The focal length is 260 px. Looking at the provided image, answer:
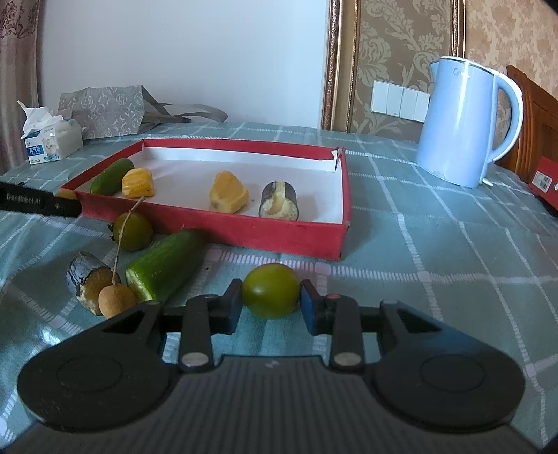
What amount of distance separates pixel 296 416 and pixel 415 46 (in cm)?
79.3

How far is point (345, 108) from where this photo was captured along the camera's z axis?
0.626 meters

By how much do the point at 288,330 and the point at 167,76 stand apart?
861mm

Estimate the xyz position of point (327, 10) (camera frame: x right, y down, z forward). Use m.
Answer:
(0.151, -0.559, 0.510)

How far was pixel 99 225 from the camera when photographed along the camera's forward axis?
0.761 ft

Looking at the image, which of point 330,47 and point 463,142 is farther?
point 330,47

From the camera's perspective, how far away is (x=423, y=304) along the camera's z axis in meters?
0.166

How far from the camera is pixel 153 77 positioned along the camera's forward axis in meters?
0.718

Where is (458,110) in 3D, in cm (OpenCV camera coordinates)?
(33.0, -19.5, 33.9)

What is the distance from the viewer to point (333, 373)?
0.052m

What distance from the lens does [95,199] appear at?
221mm

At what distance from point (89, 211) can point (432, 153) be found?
535 mm

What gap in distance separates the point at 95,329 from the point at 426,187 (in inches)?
16.64

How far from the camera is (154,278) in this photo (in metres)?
0.149

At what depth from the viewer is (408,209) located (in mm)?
288

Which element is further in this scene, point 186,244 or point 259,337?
point 186,244

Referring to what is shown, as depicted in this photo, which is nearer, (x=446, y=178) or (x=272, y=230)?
(x=272, y=230)
